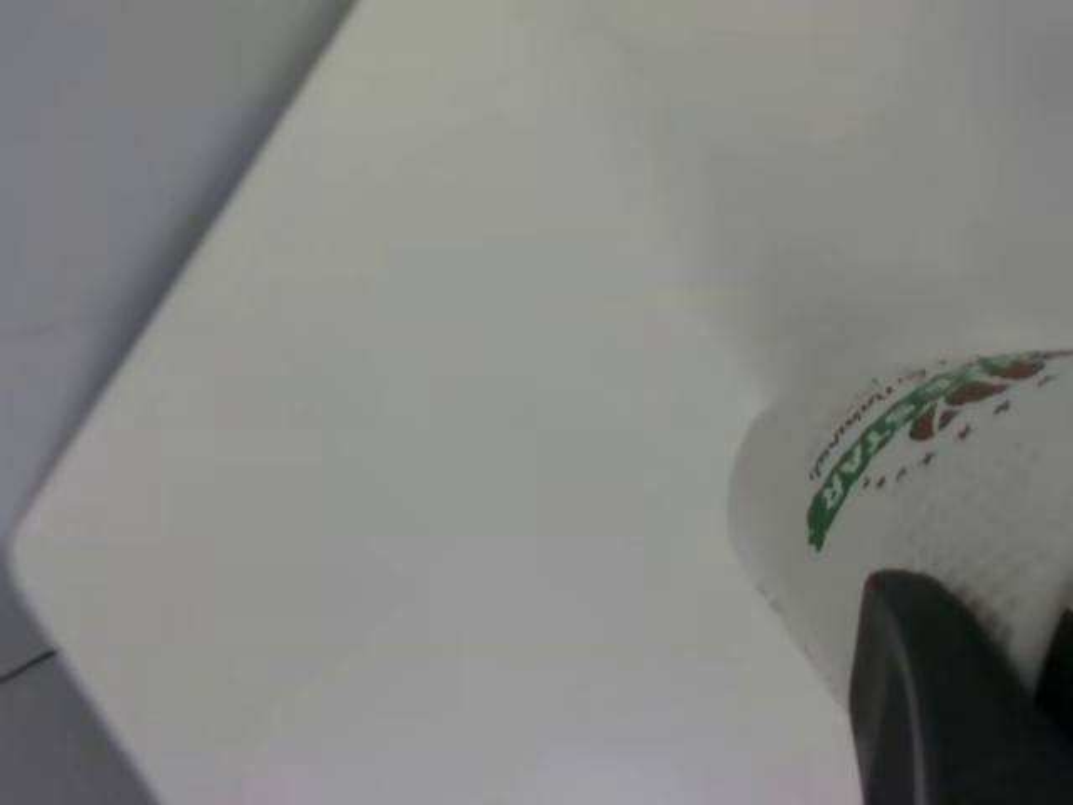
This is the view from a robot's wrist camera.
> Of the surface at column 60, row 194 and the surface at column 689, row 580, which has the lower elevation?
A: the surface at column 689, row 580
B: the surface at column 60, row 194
A
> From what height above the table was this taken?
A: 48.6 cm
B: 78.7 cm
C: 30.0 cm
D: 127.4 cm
C
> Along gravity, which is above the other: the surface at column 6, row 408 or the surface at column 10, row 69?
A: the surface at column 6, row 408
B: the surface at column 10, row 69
B
